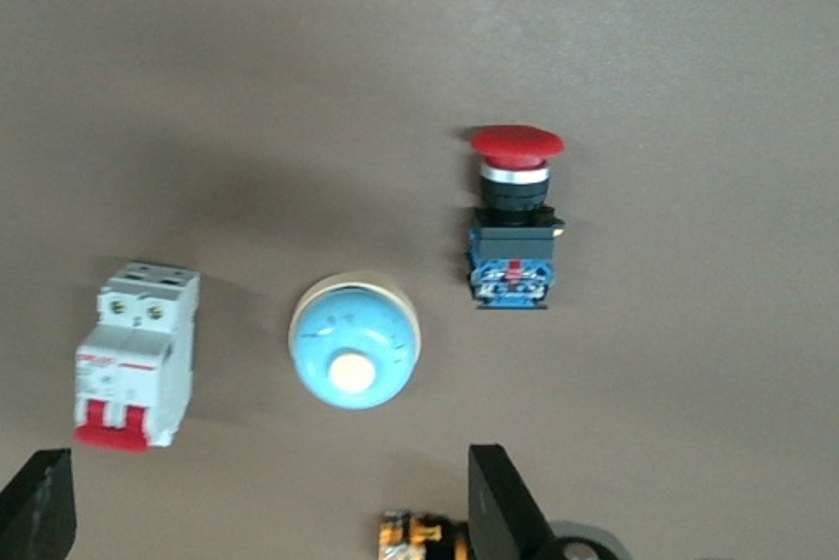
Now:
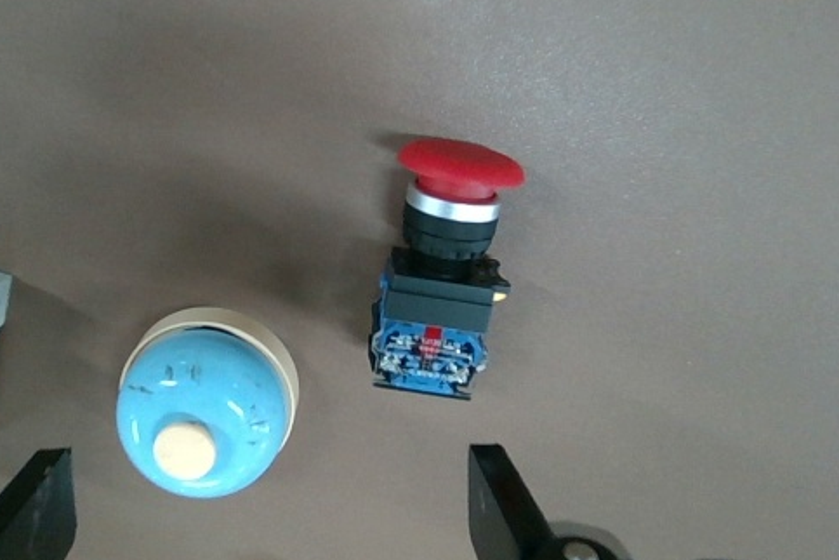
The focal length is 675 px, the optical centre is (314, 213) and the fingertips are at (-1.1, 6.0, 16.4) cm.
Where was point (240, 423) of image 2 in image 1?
[386, 349]
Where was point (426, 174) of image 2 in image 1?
[493, 155]
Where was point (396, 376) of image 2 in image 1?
[492, 299]
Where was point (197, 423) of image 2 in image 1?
[357, 352]
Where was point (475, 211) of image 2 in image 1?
[532, 174]
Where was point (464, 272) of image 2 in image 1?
[530, 218]
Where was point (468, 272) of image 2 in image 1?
[533, 217]
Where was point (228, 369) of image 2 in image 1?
[371, 312]
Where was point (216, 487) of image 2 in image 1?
[375, 397]
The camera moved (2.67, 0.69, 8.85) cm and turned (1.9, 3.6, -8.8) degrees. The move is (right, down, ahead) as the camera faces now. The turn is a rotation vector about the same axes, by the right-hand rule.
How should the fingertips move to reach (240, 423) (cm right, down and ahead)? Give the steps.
Same point in image 1: (386, 349)
Lens distortion: small
With the camera's turn undone = (386, 349) rotated by (-1.9, -3.6, 8.8) degrees = (320, 378)
Shift in x = 320 - 240 = 80 px
Pixels from centre = 320 - 314 = 6 px
Depth = (focal length * move right - pixels from centre * move ahead) / shift = (675 * 2.67 - 6 * 8.85) / 80 = (1802.25 - 53.1) / 80 = 1749.15 / 80 = 21.9 cm
Right of the camera = (x - centre x) * depth / focal length = (240 - 314) * 21.9 / 675 = -2.4 cm
Down from the camera = (y - centre y) * depth / focal length = (423 - 213) * 21.9 / 675 = 6.8 cm
Offset = (right, down, depth) - fingertips = (-2.4, 6.8, 21.9) - (-1.1, 6.0, 16.4) = (-1.3, 0.8, 5.5) cm
Is that point where the fingertips would close? no
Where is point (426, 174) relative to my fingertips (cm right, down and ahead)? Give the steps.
Same point in image 1: (493, 155)
Lens distortion: small
With the camera's turn undone = (493, 155) rotated by (-1.9, -3.6, 8.8) degrees = (453, 202)
Shift in y = 202 - 174 = 28 px
Pixels from centre = 202 - 213 = -11 px
Depth = (focal length * move down - pixels from centre * move ahead) / shift = (675 * 0.69 - (-11) * 8.85) / 28 = (465.75 - (-97.35)) / 28 = 563.1 / 28 = 20.1 cm
Right of the camera = (x - centre x) * depth / focal length = (426 - 314) * 20.1 / 675 = 3.3 cm
Down from the camera = (y - centre y) * depth / focal length = (174 - 213) * 20.1 / 675 = -1.2 cm
Offset = (right, down, depth) - fingertips = (3.3, -1.2, 20.1) - (-1.1, 6.0, 16.4) = (4.4, -7.2, 3.7) cm
Is that point where the fingertips would close? no
